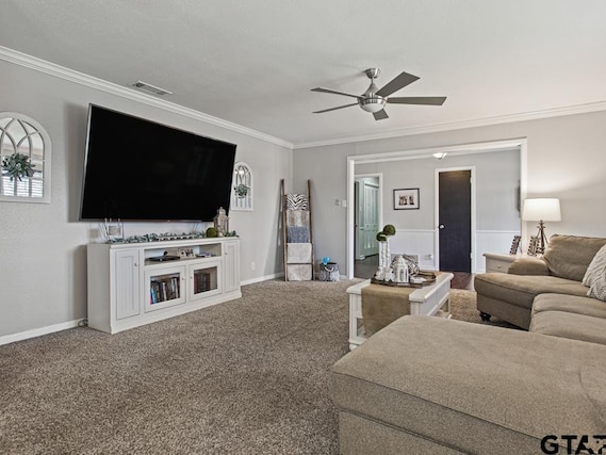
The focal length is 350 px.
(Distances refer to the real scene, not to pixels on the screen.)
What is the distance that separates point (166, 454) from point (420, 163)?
684 centimetres

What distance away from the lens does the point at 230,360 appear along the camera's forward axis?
8.25ft

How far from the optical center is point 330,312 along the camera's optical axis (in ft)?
12.5

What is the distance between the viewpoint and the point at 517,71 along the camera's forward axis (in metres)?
3.29

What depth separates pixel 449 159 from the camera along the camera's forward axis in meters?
6.93

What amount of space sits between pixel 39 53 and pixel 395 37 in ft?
9.68

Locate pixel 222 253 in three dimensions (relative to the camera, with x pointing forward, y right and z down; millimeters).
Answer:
(4399, -1014, 320)

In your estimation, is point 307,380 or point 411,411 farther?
point 307,380

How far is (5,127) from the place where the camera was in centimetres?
294

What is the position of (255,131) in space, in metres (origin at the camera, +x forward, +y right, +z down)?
(5.55, -0.76, -1.52)

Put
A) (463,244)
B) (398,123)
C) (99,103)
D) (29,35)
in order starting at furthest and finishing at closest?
1. (463,244)
2. (398,123)
3. (99,103)
4. (29,35)

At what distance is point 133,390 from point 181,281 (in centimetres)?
185

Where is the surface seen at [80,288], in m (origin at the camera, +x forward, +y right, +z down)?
(3.44, -2.18, 0.59)

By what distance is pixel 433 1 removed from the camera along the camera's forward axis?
7.34 feet

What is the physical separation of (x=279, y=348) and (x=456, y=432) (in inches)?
71.6

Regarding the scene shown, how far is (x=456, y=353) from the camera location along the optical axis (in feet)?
4.41

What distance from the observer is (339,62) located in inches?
121

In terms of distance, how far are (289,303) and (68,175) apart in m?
2.67

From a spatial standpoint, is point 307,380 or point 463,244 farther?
point 463,244

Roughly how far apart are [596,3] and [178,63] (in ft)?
10.3

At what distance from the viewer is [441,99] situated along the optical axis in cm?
304

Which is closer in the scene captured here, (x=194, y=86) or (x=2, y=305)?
(x=2, y=305)

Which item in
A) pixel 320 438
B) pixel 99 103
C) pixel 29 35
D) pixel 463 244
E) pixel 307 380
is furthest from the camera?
pixel 463 244
